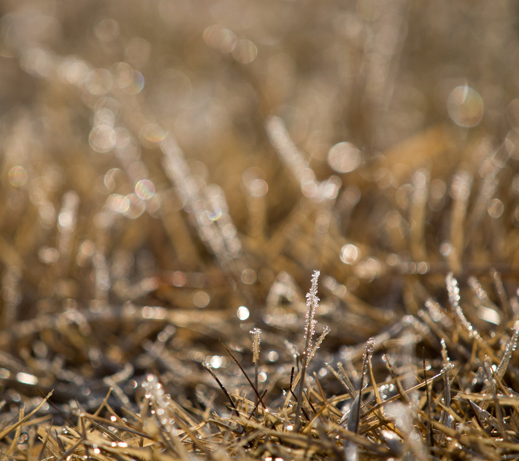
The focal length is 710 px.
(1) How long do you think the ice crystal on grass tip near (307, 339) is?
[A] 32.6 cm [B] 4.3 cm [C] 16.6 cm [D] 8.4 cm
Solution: [B] 4.3 cm
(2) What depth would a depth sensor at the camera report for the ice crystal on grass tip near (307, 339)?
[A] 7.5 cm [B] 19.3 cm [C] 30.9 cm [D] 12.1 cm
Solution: [B] 19.3 cm
